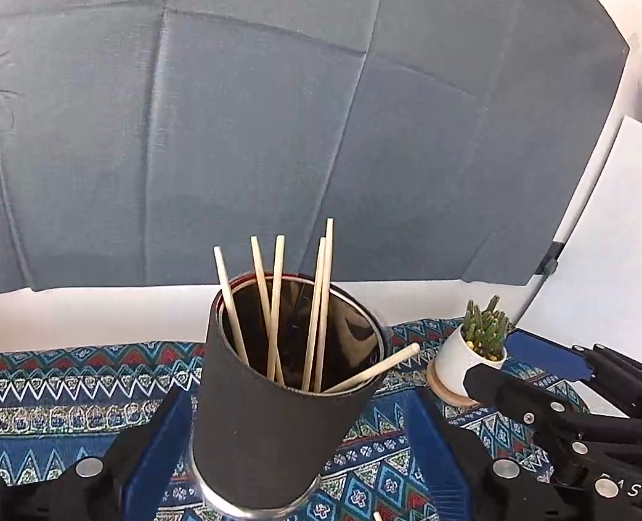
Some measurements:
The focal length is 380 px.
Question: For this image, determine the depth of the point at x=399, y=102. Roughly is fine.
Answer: about 16 inches

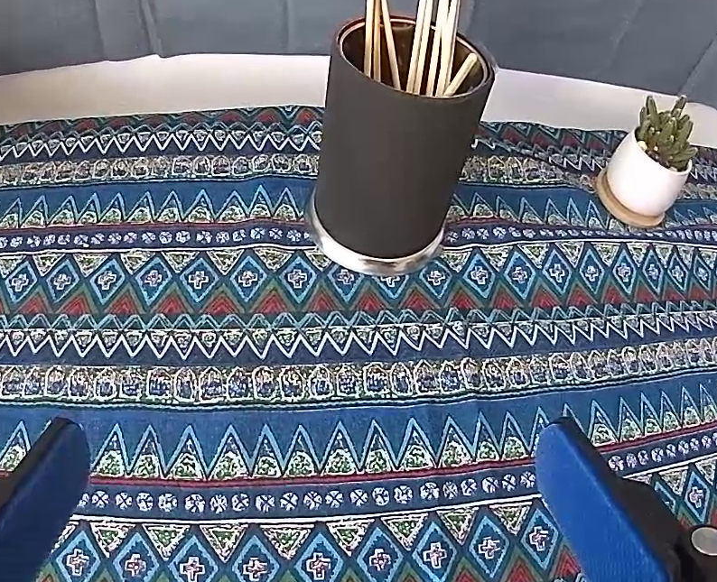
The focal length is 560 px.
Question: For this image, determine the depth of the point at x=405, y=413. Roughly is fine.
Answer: about 15 inches

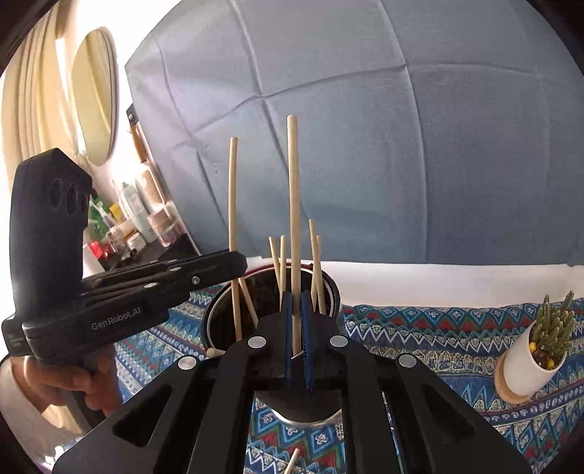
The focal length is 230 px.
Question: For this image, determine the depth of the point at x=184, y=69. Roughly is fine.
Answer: about 12 inches

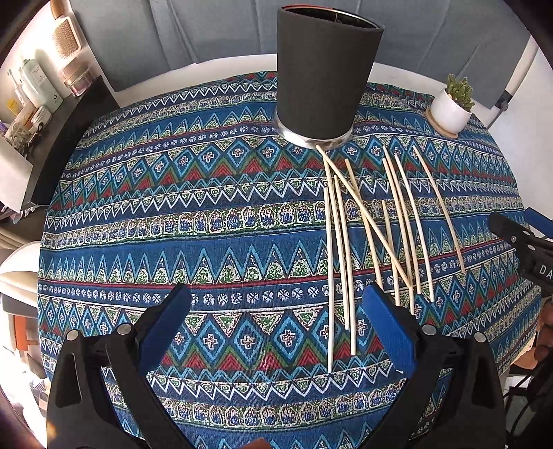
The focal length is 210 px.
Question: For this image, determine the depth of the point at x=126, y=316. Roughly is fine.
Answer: about 7 inches

